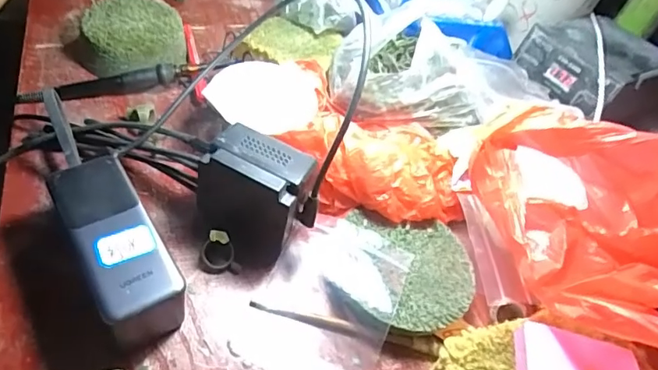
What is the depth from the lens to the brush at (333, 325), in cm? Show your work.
Edge pixels: (250, 300), (439, 348)
Actual span parallel to the image plane: about 14.1 cm
Span in the image = sqrt((439 - 250)^2 + (348 - 300)^2) = 195 px
Focal length: about 490 px
Distance = focal length * actual span / span in the image = 490 * 14.1 / 195 = 35.4 cm
